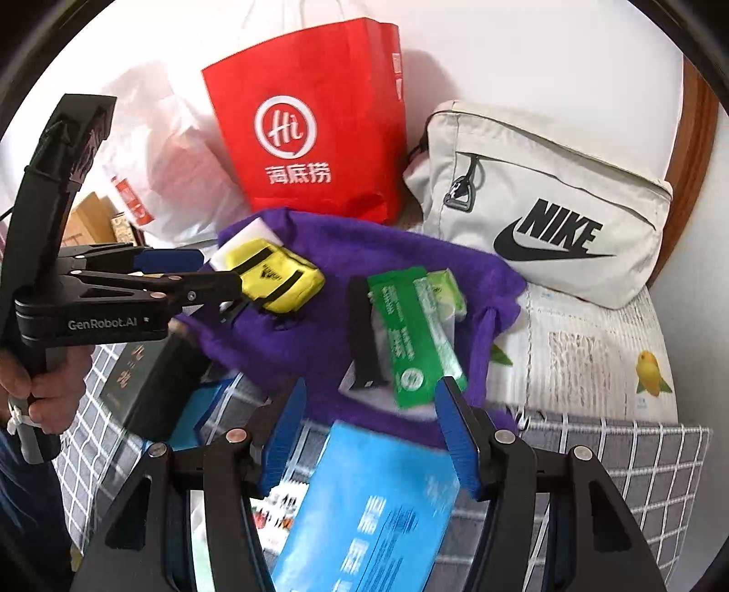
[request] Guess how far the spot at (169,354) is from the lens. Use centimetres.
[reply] 20.9 centimetres.
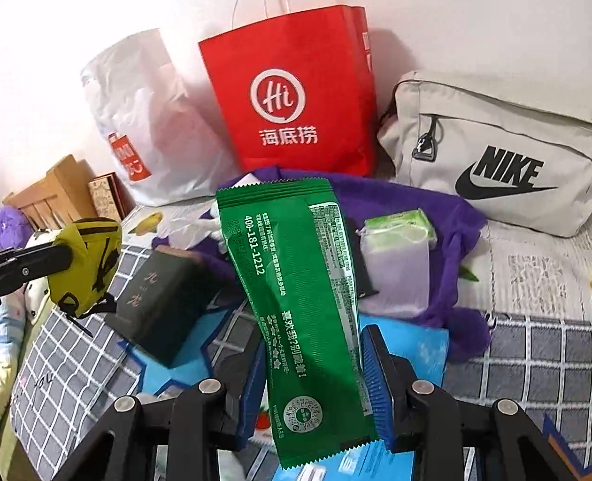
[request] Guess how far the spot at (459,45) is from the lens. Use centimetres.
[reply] 32.9 centimetres.
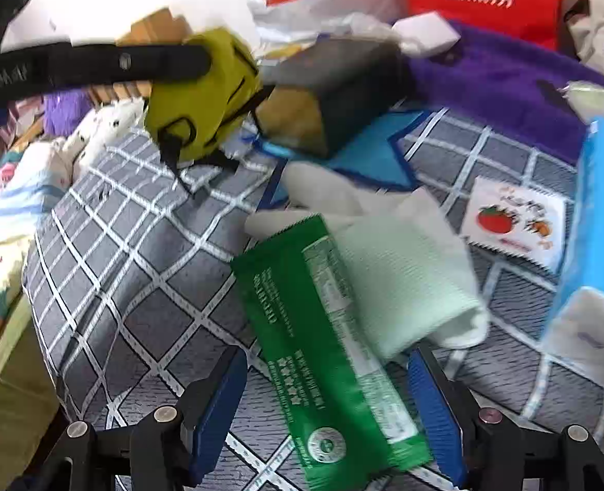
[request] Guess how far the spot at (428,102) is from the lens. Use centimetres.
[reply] 25.2 centimetres.
